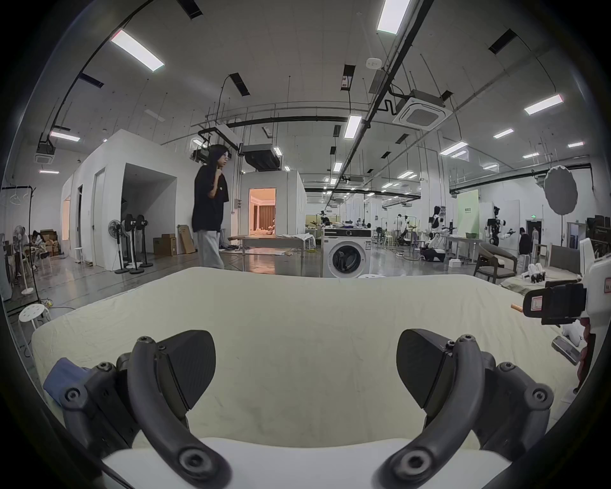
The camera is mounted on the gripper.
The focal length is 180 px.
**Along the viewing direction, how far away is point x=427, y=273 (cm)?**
316.6

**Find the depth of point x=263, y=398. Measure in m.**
0.240

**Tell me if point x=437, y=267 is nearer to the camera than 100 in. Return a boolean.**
False

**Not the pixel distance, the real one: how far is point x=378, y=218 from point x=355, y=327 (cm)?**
823.9

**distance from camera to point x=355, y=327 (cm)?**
50.0

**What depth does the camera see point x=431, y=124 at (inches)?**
109.9

